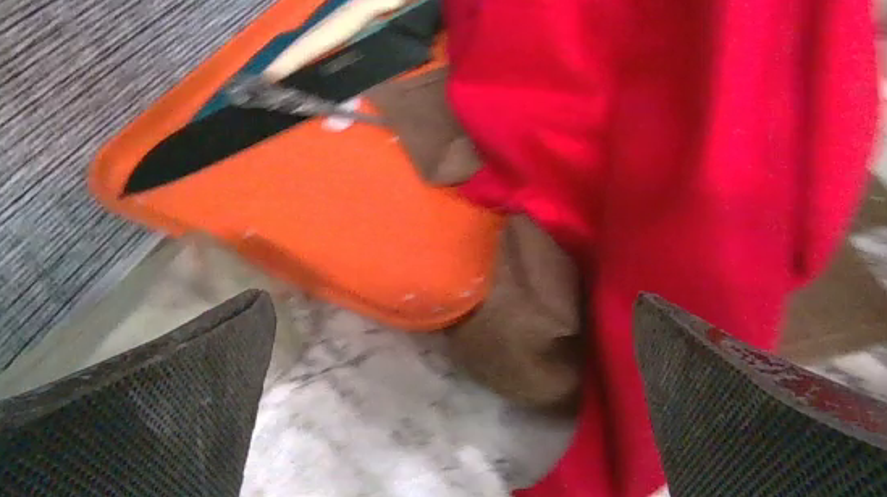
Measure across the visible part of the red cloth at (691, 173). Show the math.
True span ≈ 16.1 cm
Edge pixels: (463, 188), (866, 162)
Apparent span = √((866 - 463)² + (188 - 162)²) = 404 px
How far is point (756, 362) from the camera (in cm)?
9.8
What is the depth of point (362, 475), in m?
0.231
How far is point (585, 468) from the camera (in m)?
0.209
